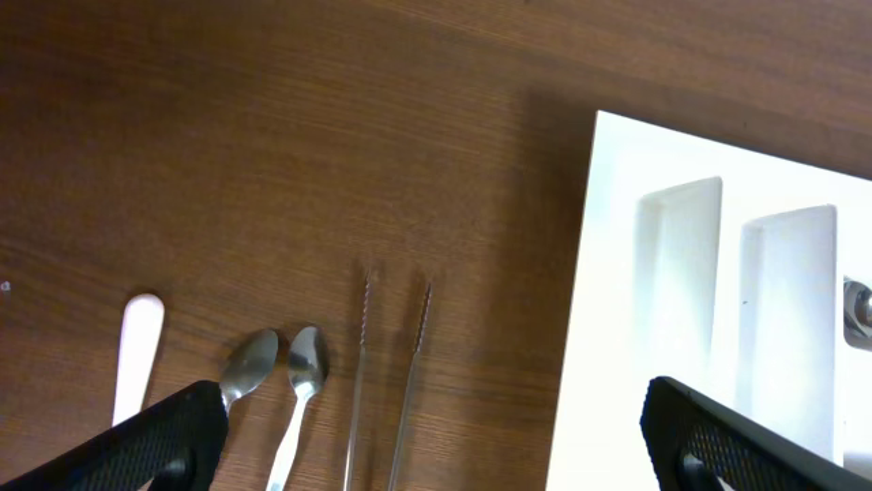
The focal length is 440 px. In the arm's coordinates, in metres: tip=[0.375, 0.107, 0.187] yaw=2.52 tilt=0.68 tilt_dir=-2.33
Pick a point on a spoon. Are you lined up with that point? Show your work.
Spoon: pixel (252, 356)
Going straight down, the gripper lands at: (402, 364)
Gap right in the picture ~ -0.092 m
Gap up in the picture ~ 0.004 m
Picture right, in the arm's axes = (cos(yaw), sin(yaw)) = (cos(2.52), sin(2.52)) = (-0.813, 0.582)
Picture up, in the arm's axes = (-sin(yaw), cos(yaw)) = (-0.582, -0.813)
Move = gap right * picture right + gap up * picture up = -0.092 * (-0.813, 0.582) + 0.004 * (-0.582, -0.813) = (0.072, -0.057) m
Target = tip + move = (0.375, 0.107) + (0.072, -0.057) = (0.447, 0.050) m
Distance to move = sqrt(0.072**2 + (-0.057)**2) = 0.092 m
Lined up (within 0.02 m)? 0.092 >= 0.02, so no
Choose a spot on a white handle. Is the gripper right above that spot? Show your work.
White handle: pixel (286, 454)
Going straight down, the gripper lands at: (402, 364)
Gap right in the picture ~ -0.068 m
Gap up in the picture ~ -0.054 m
Picture right, in the arm's axes = (cos(yaw), sin(yaw)) = (cos(2.52), sin(2.52)) = (-0.813, 0.582)
Picture up, in the arm's axes = (-sin(yaw), cos(yaw)) = (-0.582, -0.813)
Move = gap right * picture right + gap up * picture up = -0.068 * (-0.813, 0.582) + (-0.054) * (-0.582, -0.813) = (0.087, 0.004) m
Target = tip + move = (0.375, 0.107) + (0.087, 0.004) = (0.462, 0.111) m
Distance to move = sqrt(0.087**2 + 0.004**2) = 0.087 m
Lined up (within 0.02 m)? 0.087 >= 0.02, so no
